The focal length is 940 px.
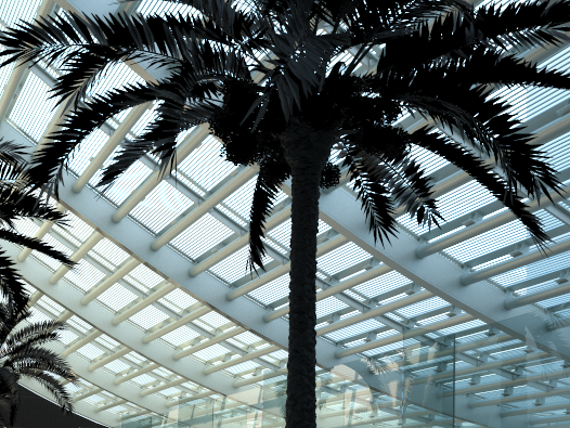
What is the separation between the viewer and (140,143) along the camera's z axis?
9.69m

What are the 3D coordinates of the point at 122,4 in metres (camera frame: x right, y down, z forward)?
(-2.21, -2.79, 13.91)

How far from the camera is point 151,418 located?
15.3 metres

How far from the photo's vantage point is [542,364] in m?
6.88

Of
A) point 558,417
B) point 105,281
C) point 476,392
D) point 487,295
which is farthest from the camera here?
point 105,281

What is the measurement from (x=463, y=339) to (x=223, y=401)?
5.42 metres

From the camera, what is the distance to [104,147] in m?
17.5

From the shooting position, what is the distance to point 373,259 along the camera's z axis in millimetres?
17064

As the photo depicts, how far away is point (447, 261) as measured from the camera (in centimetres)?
1571

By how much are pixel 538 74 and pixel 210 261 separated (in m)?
11.9

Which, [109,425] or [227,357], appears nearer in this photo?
[227,357]

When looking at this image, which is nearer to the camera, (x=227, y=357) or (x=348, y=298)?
(x=348, y=298)

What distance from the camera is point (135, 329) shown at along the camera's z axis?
84.4 feet

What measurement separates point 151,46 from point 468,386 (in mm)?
3794

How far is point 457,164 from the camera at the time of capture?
359 inches

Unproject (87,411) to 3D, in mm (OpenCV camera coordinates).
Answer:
(-7769, 7651, 36565)

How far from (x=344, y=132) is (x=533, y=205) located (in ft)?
17.2

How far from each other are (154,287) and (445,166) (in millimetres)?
10977

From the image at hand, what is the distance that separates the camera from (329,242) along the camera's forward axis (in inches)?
645

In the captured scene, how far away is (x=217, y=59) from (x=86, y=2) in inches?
280

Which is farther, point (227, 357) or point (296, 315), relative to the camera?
point (227, 357)

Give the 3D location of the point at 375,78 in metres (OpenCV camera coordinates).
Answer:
(0.86, -1.24, 9.31)

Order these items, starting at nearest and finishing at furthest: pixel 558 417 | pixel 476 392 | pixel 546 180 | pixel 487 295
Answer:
pixel 558 417
pixel 476 392
pixel 546 180
pixel 487 295
